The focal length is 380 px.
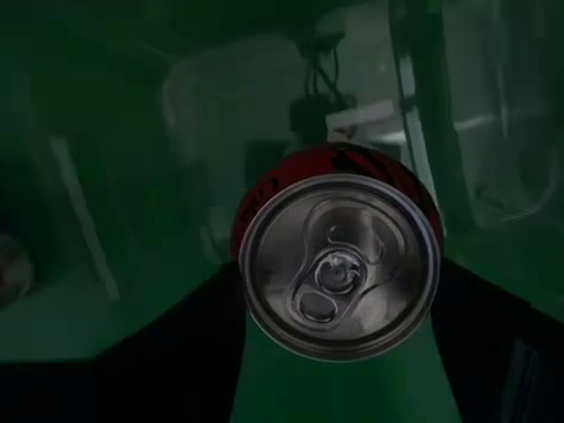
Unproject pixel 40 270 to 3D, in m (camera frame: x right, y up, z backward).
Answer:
(-0.173, -0.043, -0.276)

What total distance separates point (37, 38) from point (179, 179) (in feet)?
0.393

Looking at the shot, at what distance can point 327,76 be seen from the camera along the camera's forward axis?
225 millimetres

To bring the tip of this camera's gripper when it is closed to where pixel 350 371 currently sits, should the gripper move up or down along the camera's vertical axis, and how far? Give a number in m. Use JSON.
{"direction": "down", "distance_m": 0.096}

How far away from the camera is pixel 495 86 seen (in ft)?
0.712

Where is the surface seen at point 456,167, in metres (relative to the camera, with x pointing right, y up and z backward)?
(0.108, 0.027, -0.230)

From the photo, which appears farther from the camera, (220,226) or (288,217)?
(220,226)

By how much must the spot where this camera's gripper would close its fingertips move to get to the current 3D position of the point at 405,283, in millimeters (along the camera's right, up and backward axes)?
(20, 0, 5)

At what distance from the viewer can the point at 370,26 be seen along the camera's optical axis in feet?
0.710

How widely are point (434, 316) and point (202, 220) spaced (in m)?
0.187

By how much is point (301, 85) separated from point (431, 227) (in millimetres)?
155

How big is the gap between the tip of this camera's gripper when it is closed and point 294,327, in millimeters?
18

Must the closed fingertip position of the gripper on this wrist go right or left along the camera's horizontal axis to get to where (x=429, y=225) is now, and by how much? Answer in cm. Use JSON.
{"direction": "right", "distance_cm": 2.4}

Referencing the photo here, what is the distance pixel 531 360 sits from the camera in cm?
5.8

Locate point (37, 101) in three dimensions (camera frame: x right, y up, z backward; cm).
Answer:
(-15.6, 7.0, -24.7)

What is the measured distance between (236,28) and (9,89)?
5.94 inches

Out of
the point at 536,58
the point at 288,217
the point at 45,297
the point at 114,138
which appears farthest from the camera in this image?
the point at 45,297

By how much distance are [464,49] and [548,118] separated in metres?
0.065

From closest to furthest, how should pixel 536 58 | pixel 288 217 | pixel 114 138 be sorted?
1. pixel 288 217
2. pixel 536 58
3. pixel 114 138

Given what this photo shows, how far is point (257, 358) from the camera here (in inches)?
10.87

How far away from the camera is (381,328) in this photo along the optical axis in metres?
0.108

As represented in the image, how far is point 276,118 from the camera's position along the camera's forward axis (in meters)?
0.234

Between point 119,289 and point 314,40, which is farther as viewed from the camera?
point 119,289

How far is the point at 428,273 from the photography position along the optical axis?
96 mm

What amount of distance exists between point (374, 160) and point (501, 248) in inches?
7.11

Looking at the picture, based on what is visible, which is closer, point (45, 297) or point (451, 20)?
point (451, 20)

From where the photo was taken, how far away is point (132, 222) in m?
0.260
